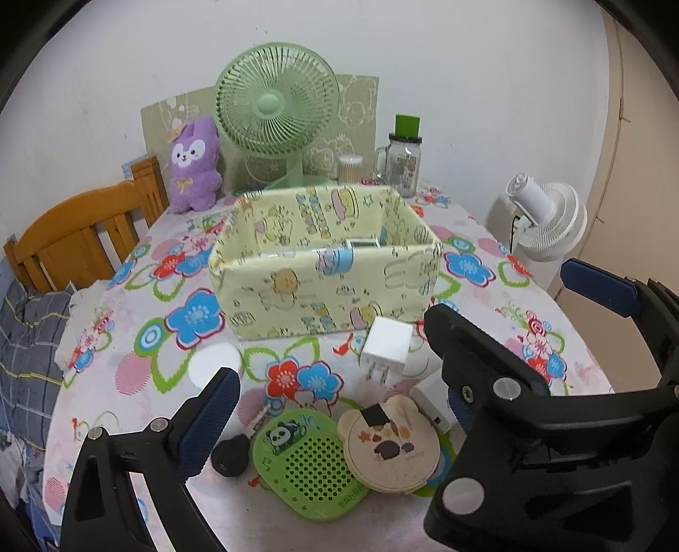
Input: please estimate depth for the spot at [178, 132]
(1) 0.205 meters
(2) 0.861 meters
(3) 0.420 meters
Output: 3
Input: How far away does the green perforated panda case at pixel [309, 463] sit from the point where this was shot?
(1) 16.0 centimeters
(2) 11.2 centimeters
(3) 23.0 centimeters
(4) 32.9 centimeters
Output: 1
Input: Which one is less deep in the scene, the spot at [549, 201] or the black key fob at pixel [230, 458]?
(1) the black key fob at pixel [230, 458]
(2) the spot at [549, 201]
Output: 1
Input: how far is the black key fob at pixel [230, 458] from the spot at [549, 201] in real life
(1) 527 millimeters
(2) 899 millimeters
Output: 2
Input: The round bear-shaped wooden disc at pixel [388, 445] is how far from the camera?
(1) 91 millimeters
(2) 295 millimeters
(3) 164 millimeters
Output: 3
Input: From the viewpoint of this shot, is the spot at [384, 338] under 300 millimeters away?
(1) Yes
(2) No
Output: 1
